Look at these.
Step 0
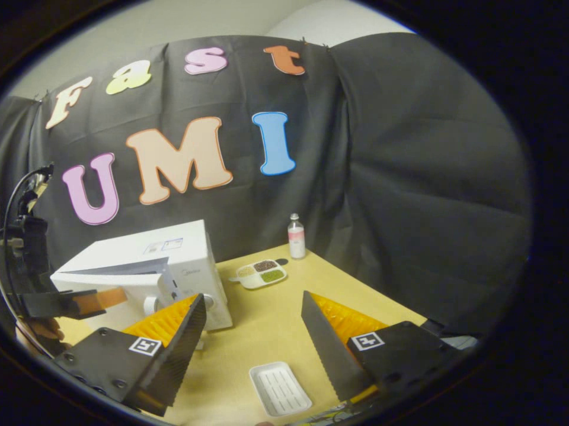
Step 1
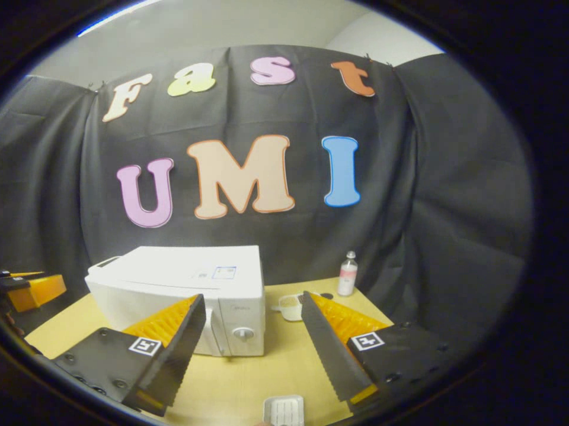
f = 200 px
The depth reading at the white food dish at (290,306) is 58.0 centimeters.
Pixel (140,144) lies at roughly 55.1 centimeters from the camera.
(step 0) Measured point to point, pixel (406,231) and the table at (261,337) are 73.1 centimeters apart.
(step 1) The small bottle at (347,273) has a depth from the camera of 61.2 centimeters.
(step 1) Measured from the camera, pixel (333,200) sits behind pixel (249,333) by 41.0 centimeters.
